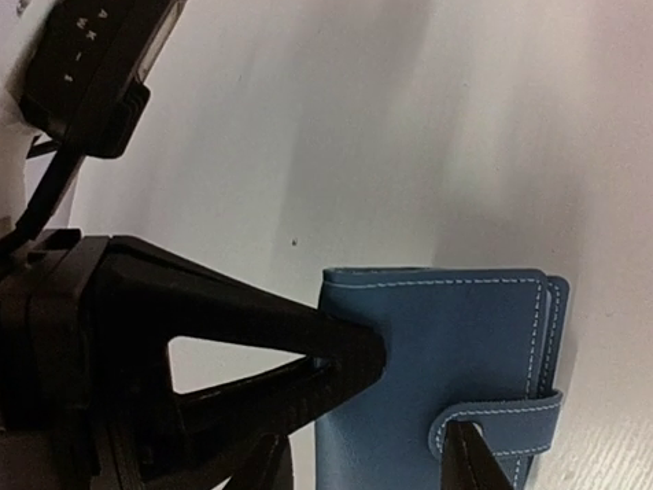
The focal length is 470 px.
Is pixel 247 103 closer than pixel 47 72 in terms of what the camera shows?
No

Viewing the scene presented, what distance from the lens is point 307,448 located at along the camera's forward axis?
24.0 cm

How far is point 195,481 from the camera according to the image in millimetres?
107

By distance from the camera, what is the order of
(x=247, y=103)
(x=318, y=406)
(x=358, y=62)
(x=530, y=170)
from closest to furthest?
(x=318, y=406) → (x=530, y=170) → (x=358, y=62) → (x=247, y=103)

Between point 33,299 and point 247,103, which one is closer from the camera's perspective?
point 33,299

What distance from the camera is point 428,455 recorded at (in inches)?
5.55

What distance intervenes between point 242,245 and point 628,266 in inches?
8.20

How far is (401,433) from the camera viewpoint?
0.140 meters

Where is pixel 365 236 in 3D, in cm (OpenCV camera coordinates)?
(1.9, -0.4, 22.5)

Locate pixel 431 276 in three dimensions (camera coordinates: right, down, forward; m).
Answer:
(0.030, 0.009, 0.134)

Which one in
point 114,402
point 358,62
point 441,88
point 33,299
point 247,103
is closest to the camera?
point 33,299

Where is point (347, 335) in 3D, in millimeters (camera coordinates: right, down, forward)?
(6, 25, 127)

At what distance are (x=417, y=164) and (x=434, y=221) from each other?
0.028m

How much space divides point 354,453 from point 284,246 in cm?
13.8

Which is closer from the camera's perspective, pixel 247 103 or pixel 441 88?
pixel 441 88

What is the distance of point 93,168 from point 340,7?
0.321 meters

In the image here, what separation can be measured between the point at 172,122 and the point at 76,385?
12.15 inches

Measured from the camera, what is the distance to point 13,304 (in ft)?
0.229

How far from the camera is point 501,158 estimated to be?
0.604 feet

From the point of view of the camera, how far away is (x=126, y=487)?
0.096 meters

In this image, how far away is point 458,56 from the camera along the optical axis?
7.85 inches

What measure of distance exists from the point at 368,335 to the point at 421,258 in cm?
8.3

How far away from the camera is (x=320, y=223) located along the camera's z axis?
24.3cm
